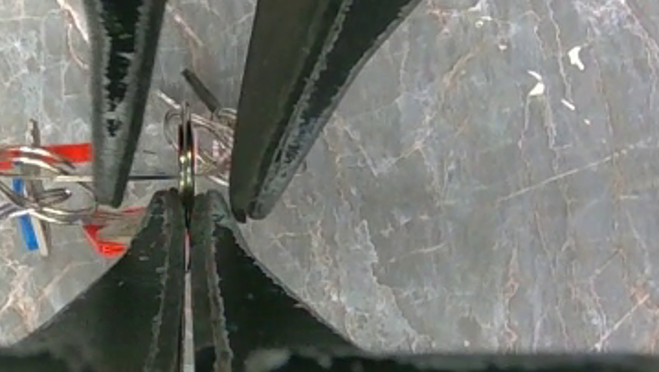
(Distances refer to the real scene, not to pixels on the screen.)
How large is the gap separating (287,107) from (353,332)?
0.262 m

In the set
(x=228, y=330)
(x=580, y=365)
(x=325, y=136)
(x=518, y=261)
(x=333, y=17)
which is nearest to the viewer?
(x=580, y=365)

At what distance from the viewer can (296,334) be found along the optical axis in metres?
0.083

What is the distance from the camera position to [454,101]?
373 millimetres

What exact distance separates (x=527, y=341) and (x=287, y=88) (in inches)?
12.18

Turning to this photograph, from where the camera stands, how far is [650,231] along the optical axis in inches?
16.36

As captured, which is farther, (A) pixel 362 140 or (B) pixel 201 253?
(A) pixel 362 140

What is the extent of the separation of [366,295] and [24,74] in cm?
17.8

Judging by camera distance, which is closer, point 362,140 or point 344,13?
point 344,13

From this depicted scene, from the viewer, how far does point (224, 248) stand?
0.112 meters

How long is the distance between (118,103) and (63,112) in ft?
0.723

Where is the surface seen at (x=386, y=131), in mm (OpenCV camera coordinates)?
(24, -25, 363)

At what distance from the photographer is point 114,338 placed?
7.9 cm

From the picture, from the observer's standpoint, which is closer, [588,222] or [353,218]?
[353,218]

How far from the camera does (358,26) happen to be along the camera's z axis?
10.6 cm

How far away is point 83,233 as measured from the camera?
320 millimetres

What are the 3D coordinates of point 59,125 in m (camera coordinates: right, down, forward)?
(-0.111, -0.025, 0.314)

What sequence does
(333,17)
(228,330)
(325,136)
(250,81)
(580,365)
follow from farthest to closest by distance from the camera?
(325,136)
(250,81)
(333,17)
(228,330)
(580,365)

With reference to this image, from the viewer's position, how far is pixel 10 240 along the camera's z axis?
1.023ft

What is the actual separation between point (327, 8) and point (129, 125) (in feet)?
0.112

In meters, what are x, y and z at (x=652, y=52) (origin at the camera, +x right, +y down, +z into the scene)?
(0.153, -0.066, 0.407)

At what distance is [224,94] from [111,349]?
268 millimetres

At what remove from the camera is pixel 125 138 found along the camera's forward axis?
0.380 ft
